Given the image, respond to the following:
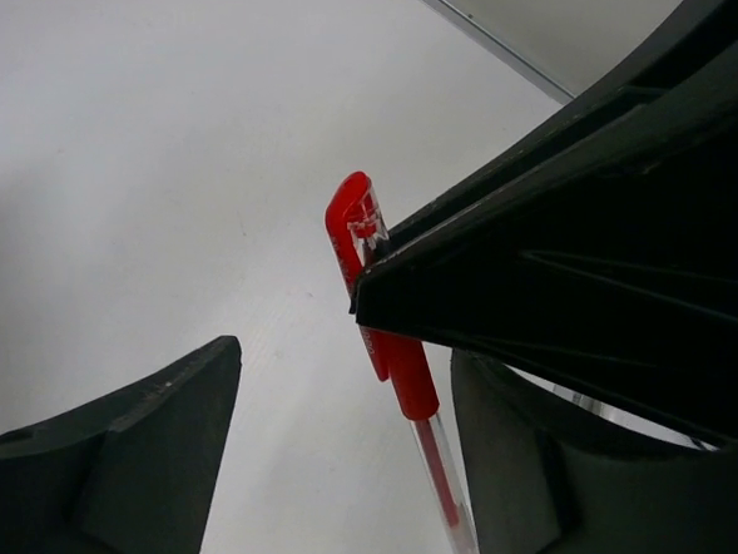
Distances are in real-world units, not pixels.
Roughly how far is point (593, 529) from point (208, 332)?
308 millimetres

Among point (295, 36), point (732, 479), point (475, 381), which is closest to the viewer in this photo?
point (732, 479)

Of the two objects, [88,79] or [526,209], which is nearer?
[526,209]

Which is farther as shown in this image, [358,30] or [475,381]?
[358,30]

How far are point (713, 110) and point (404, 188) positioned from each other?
0.386 m

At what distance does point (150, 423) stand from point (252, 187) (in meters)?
0.325

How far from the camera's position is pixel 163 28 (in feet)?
1.385

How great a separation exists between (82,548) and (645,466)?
7.3 cm

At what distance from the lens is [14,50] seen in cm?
36.2

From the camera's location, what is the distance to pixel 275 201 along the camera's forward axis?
0.395m

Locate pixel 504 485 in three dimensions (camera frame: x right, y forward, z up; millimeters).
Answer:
(25, 90, -39)

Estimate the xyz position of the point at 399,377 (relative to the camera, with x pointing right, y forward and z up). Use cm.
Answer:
(0.7, 12.1, -2.5)

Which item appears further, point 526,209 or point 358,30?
point 358,30

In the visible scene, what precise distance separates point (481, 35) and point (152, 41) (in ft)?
1.272

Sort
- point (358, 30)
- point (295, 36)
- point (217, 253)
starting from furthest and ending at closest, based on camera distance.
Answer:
point (358, 30)
point (295, 36)
point (217, 253)

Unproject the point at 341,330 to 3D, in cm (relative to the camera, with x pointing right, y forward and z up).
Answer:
(-2.1, 37.1, -4.1)

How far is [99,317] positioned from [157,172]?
0.120 m

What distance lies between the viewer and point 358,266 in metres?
0.105

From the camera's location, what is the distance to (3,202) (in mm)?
317

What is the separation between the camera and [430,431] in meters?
0.133

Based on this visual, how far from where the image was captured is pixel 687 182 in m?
0.075

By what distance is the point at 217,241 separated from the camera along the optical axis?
0.363 meters

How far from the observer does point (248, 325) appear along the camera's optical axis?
13.61 inches
